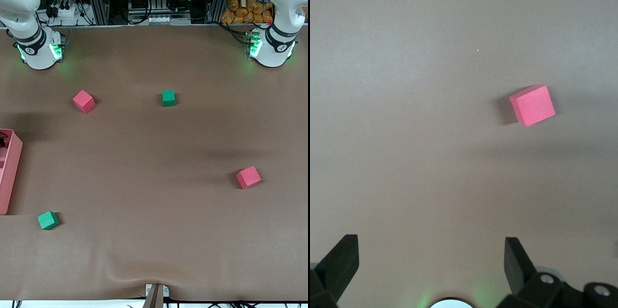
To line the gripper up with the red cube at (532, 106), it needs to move 17.0 cm to the right.
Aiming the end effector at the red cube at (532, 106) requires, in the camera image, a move up.
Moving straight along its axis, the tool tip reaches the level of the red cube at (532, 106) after 31.5 cm.
